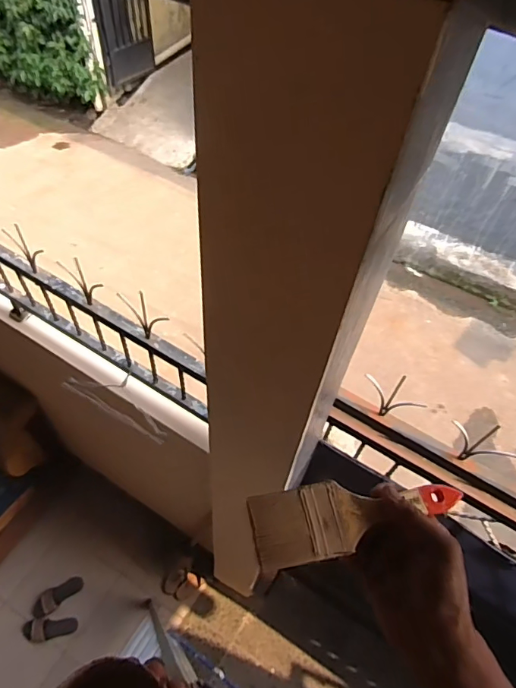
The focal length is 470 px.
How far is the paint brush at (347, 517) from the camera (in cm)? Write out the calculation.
Opposite edges: (252, 539), (461, 493)
Physical size across the line of sight ~ 18.8 cm
Apparent size = sqrt((461 - 252)**2 + (539 - 493)**2) = 214 px
Depth = focal length * physical size / apparent size = 470 * 18.8 / 214 = 41.3 cm
